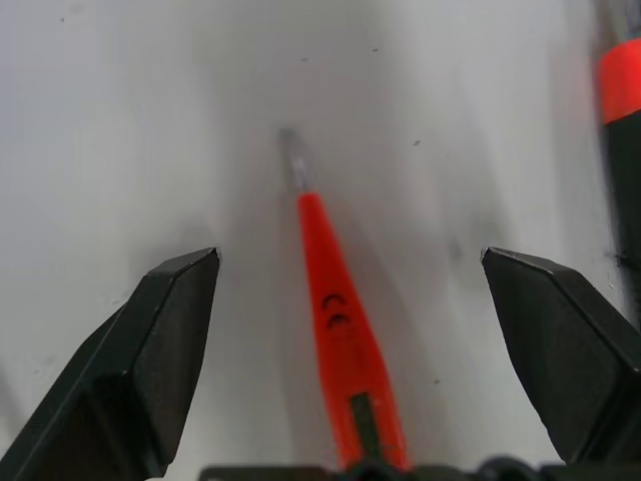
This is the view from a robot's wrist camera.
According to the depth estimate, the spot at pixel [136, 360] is 6.1 cm from the camera.
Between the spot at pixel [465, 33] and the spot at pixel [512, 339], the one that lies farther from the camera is the spot at pixel [465, 33].
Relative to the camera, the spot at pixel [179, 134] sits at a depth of 10.4 cm.
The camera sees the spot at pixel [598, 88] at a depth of 11.0 cm.
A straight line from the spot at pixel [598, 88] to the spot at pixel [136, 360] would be 13.2 cm long.
